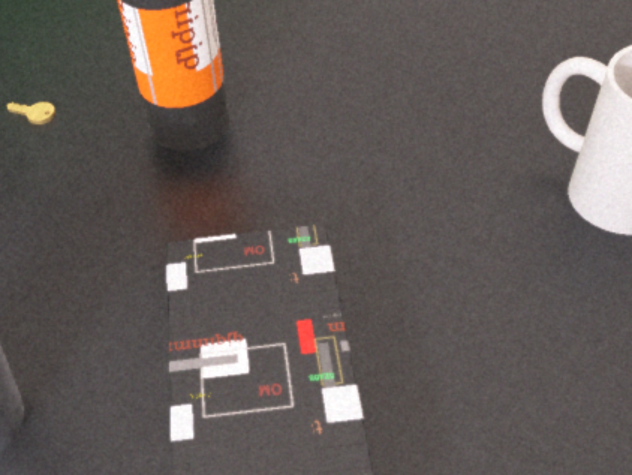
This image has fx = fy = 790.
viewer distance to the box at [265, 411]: 0.384 metres
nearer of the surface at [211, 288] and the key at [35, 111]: the surface at [211, 288]
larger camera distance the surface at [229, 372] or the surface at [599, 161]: the surface at [599, 161]
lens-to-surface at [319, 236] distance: 0.457 metres
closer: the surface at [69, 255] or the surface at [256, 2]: the surface at [69, 255]
